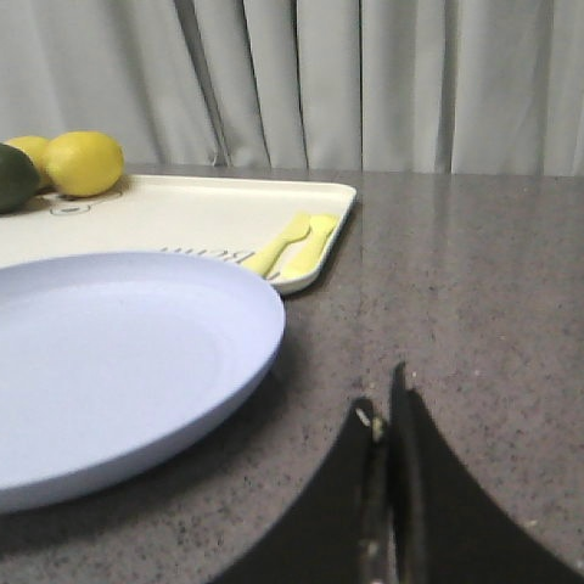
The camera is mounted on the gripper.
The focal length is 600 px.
(1) What forward advance puts the fingertips level with the plate at (124, 353)? Use mm.
Solution: Still 204 mm.
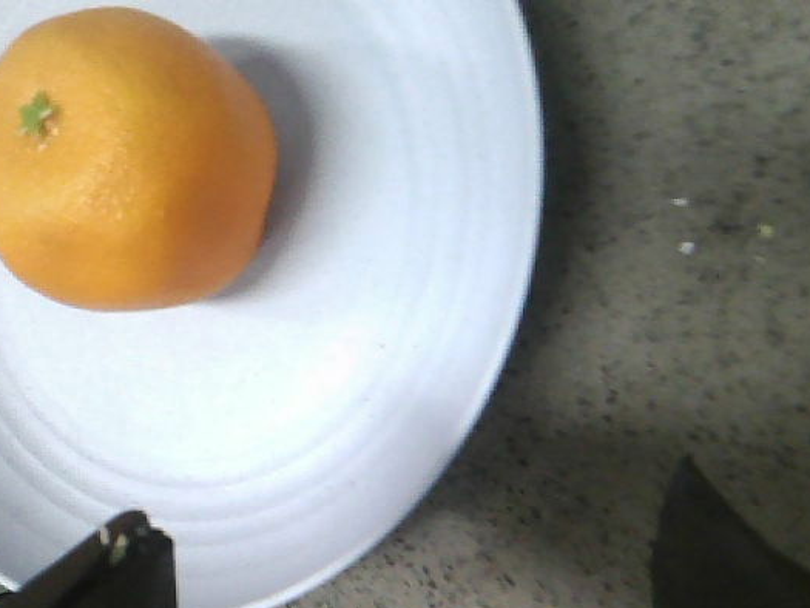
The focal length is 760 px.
(2) What forward advance puts the fingertips level with the orange? Use mm.
Solution: Still 70 mm.
